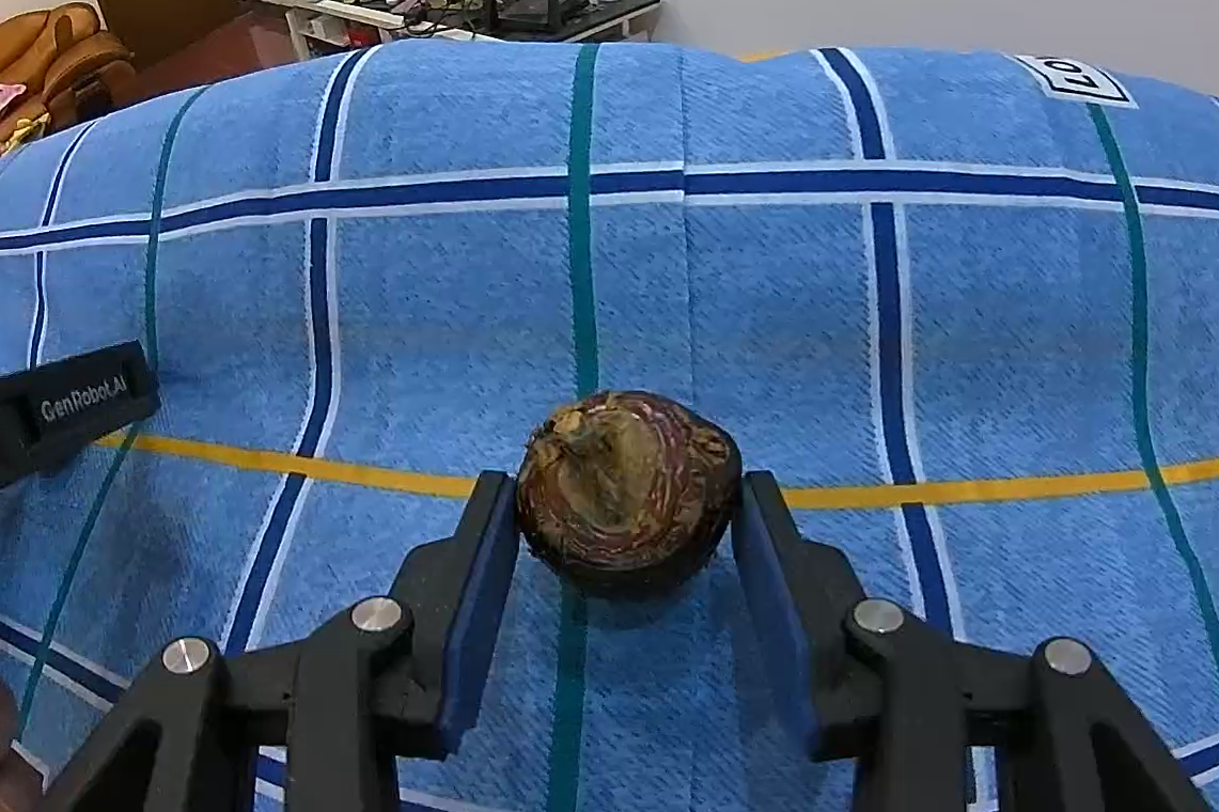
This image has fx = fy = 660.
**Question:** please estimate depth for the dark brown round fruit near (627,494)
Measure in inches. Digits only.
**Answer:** 4.0

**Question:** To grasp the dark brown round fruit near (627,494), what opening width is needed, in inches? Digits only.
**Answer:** 1.5

